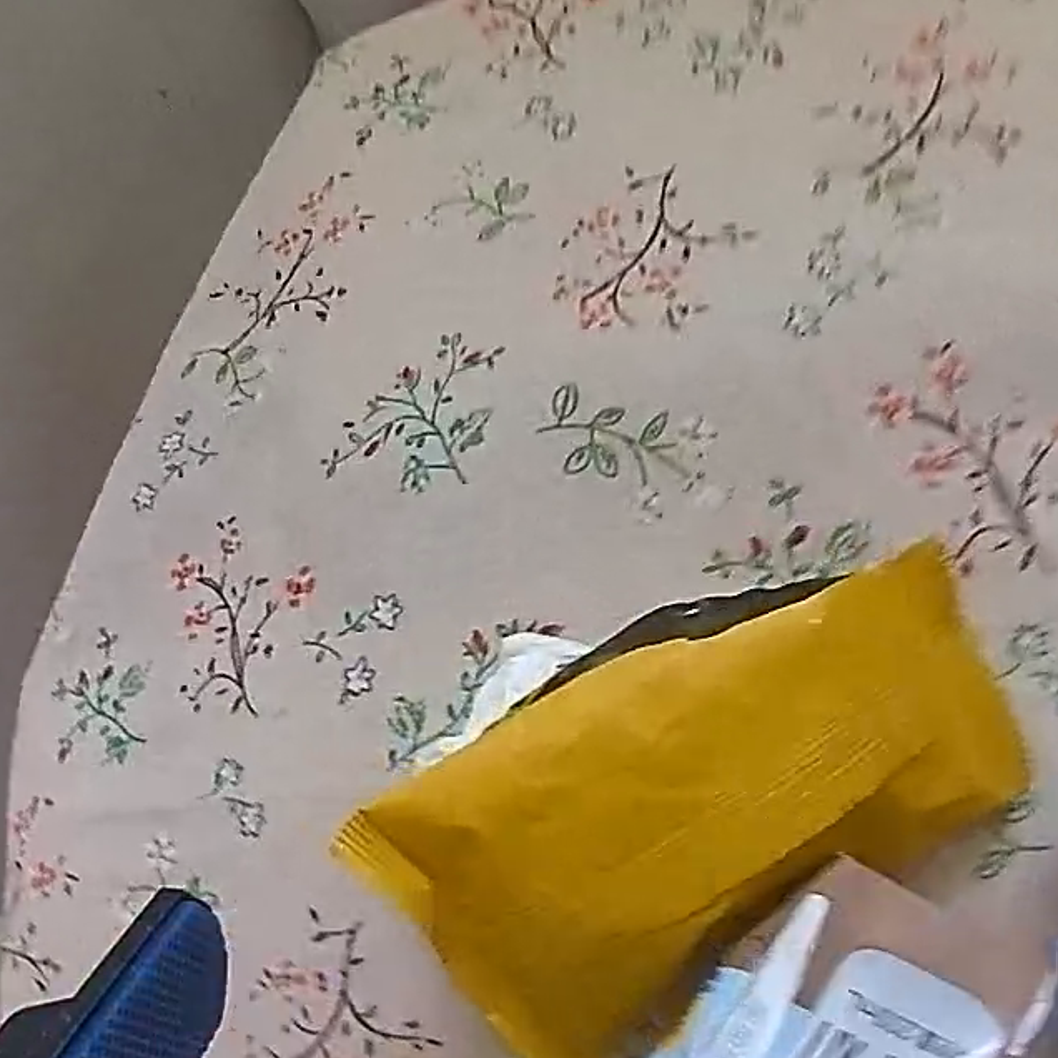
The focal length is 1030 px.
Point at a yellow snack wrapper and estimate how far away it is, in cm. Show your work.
Position in the image: (639, 809)
Endpoints: (443, 962), (966, 621)
Size in pixels = sqrt((966 - 443)^2 + (962 - 621)^2) = 624 px
Actual size: about 12.4 cm
Depth = focal length * actual size / size in pixels = 1030 * 12.4 / 624 = 20.5 cm
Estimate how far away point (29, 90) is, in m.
0.402
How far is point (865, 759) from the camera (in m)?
0.188
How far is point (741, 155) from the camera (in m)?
0.274
